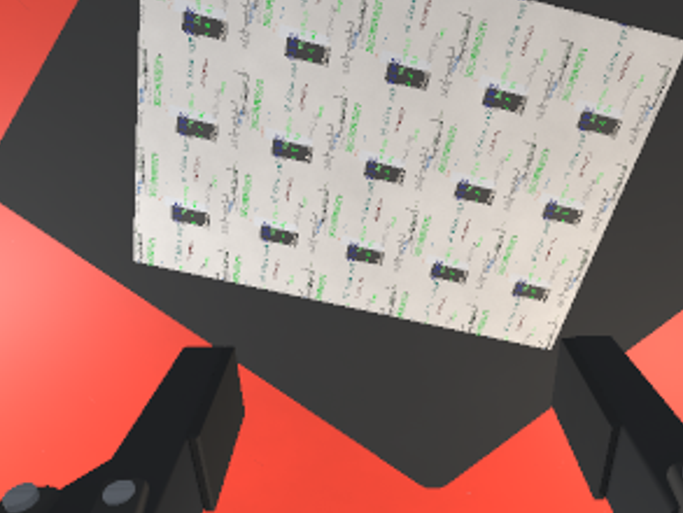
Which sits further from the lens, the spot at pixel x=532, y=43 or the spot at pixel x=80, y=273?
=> The spot at pixel x=80, y=273
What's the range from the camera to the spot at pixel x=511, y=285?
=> 37.4 centimeters
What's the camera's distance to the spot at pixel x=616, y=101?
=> 31.7 centimeters
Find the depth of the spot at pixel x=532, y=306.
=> 37.9 centimeters
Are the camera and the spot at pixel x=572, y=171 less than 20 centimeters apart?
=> No
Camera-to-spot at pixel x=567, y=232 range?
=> 35.4 centimeters
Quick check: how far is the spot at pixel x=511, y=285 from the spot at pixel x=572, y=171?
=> 8.4 centimeters
